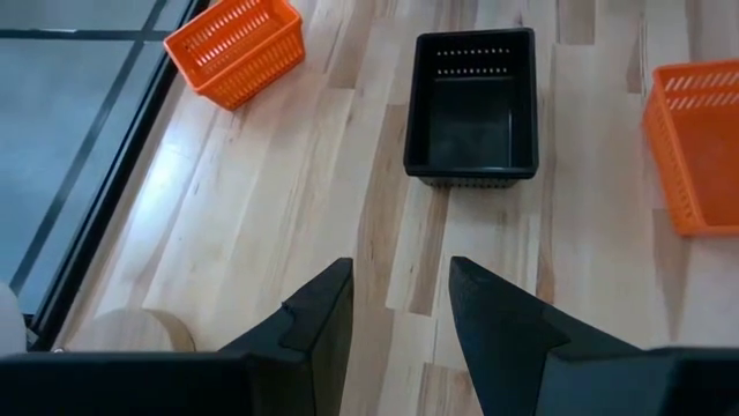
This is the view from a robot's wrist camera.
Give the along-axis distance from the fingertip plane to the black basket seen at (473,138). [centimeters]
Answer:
approximately 30.6 cm
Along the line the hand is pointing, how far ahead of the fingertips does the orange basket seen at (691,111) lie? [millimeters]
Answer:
approximately 276 mm
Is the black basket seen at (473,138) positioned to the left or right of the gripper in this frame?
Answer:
right
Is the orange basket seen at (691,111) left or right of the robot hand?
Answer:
right
